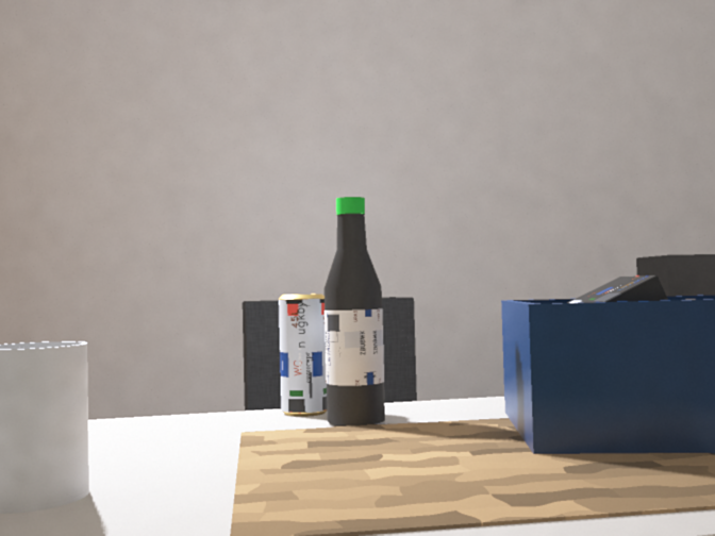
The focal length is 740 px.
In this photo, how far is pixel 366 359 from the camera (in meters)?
0.738

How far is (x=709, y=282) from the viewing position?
255.1 centimetres

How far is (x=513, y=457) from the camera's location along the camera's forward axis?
57.9 centimetres

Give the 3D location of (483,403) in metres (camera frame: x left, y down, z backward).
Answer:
(-0.148, 0.160, -0.868)

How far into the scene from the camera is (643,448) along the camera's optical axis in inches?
22.94

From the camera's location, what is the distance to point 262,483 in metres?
0.522

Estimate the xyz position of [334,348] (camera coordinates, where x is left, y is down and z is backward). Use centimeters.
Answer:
(2.3, 8.1, -74.4)

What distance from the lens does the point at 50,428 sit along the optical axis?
484mm

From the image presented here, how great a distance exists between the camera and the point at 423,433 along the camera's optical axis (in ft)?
2.253

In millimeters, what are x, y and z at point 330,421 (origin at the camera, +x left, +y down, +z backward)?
(28, 156, -750)

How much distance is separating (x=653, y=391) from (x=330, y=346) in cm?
31.0

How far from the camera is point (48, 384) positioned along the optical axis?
1.588 ft

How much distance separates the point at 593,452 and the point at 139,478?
0.353 metres

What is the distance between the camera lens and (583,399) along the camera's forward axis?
588 millimetres

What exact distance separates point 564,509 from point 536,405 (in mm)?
154

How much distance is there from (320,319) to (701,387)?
1.293ft

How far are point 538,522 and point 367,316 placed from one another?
343 millimetres
